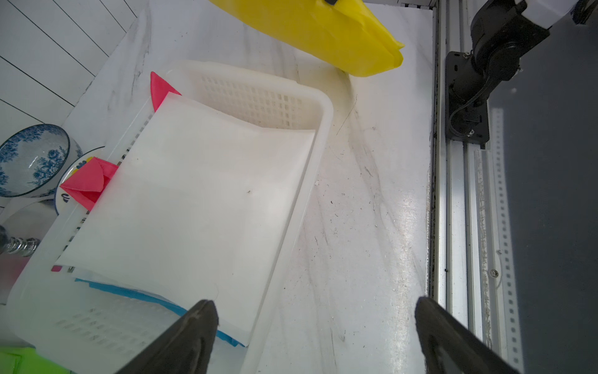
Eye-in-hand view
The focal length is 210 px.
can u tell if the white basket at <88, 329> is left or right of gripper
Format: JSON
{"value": "left"}
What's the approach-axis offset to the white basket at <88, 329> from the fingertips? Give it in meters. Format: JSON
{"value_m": 0.066}
